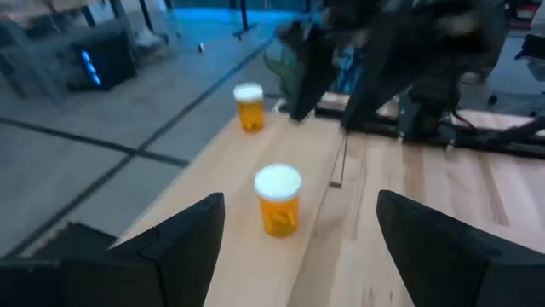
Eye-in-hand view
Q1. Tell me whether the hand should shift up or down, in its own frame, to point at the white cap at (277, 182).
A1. Down

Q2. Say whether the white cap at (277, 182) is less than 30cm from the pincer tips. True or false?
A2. True

